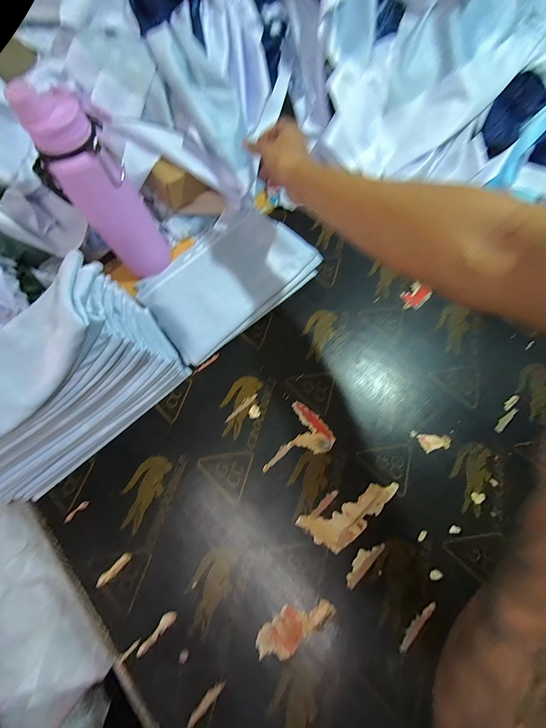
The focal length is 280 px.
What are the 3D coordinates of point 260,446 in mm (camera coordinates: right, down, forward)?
(-21, 135, 473)

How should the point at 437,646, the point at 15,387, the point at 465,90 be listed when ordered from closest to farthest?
the point at 15,387, the point at 437,646, the point at 465,90

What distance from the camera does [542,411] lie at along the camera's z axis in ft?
1.560

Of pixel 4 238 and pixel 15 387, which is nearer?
pixel 15 387

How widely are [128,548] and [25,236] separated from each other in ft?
1.625

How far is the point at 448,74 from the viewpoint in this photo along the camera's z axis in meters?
0.471

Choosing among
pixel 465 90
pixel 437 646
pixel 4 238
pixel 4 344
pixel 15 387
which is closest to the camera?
pixel 15 387

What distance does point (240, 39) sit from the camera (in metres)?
0.437

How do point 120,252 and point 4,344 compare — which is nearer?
point 4,344

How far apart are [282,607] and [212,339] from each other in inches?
16.10

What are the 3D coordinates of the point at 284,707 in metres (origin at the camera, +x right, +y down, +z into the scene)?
(0.015, 0.427, 0.374)

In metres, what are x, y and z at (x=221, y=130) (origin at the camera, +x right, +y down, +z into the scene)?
(-0.084, -0.377, 0.435)

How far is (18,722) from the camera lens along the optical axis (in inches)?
18.10

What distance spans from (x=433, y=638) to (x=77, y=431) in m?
0.551

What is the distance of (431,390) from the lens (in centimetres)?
49.8

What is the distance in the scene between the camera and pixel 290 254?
525 millimetres

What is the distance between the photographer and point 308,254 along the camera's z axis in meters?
0.516

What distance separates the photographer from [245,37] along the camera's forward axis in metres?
0.436

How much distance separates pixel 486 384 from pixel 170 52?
0.746 meters

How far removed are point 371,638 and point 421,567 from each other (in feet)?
0.369

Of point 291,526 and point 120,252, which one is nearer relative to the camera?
point 291,526

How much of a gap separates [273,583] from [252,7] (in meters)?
0.896

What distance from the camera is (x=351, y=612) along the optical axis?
1.323 feet
